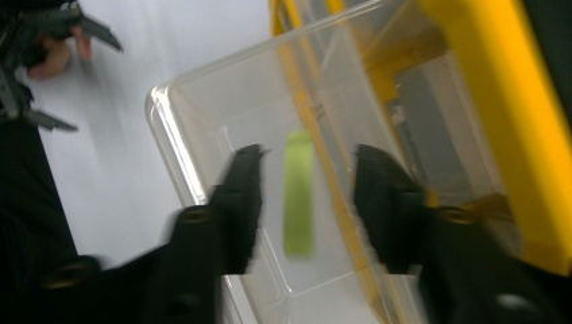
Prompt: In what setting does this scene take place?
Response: The scene is set over a plain, pale grey-white surface.

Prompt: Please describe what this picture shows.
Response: A blurry wrist-camera view shows dark gripper fingers above a clear plastic container with a light green strip-shaped object, beside a yellow frame, with a hand and another dark gripper-like device at the upper left.

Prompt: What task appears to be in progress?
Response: Picking up or placing a small object.

Prompt: From the camera, how far is the spot at column 382, row 85 (mm)?
Response: Approximately 186 millimeters.

Prompt: Less than 190 millimeters between the lens and the point at column 266, row 128?
Response: Nope.

